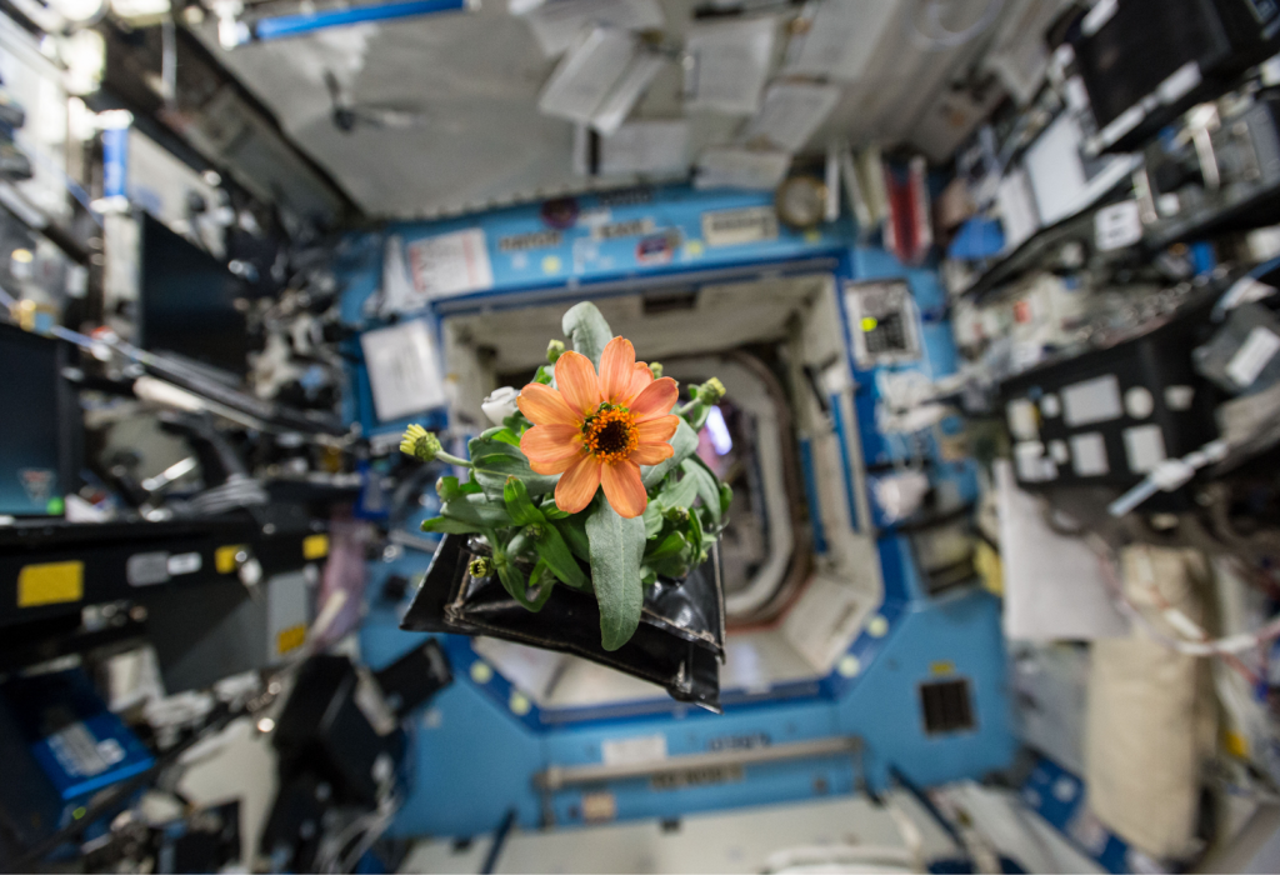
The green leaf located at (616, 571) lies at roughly 11 inches from the camera.
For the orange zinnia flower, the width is 3 inches.
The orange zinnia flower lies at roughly 11 inches from the camera.
